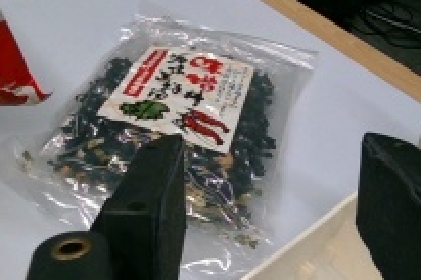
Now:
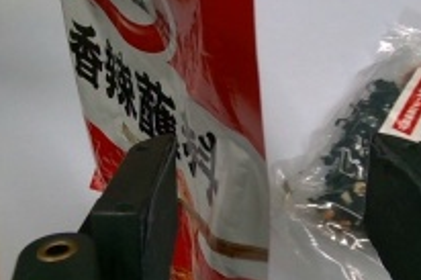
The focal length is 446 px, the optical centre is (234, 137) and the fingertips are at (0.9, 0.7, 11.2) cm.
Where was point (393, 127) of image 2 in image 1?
[123, 93]
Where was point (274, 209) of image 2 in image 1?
[14, 175]
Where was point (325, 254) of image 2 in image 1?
[63, 204]
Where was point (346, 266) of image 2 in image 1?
[83, 208]
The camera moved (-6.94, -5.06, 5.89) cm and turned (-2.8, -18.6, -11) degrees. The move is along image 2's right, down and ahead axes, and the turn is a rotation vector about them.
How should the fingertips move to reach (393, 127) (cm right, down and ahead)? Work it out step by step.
In image 1: (123, 93)
Lens distortion: small
Corrected for the turn = (123, 93) rotated by (2.8, 18.6, 11) degrees = (281, 66)
Disparity in x = 281 - 393 = -112 px
Pixels from centre = 281 - 234 = 47 px
Depth = (focal length × move right - pixels from centre × move ahead) / disparity = (446 × (-6.94) - 47 × 5.89) / (-112) = (-3095.24 - 276.83) / (-112) = -3372.07 / (-112) = 30.1 cm
Right of the camera = (x - centre x) × depth / focal length = (393 - 234) × 30.1 / 446 = 10.7 cm
Down from the camera = (y - centre y) × depth / focal length = (127 - 137) × 30.1 / 446 = -0.7 cm
Offset = (right, down, depth) - fingertips = (10.7, -0.7, 30.1) - (0.9, 0.7, 11.2) = (9.8, -1.4, 18.9) cm
Would closing now pinch that exact spot? no
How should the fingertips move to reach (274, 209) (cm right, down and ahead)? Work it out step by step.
In image 1: (14, 175)
Lens distortion: small
Corrected for the turn = (14, 175) rotated by (2.8, 18.6, 11) degrees = (173, 125)
Disparity in x = 173 - 274 = -101 px
Pixels from centre = 173 - 234 = -61 px
Depth = (focal length × move right - pixels from centre × move ahead) / disparity = (446 × (-6.94) - (-61) × 5.89) / (-101) = (-3095.24 - (-359.29)) / (-101) = -2735.95 / (-101) = 27.1 cm
Right of the camera = (x - centre x) × depth / focal length = (274 - 234) × 27.1 / 446 = 2.4 cm
Down from the camera = (y - centre y) × depth / focal length = (209 - 137) × 27.1 / 446 = 4.4 cm
Offset = (right, down, depth) - fingertips = (2.4, 4.4, 27.1) - (0.9, 0.7, 11.2) = (1.5, 3.7, 15.9) cm
Would closing now pinch that exact spot? no
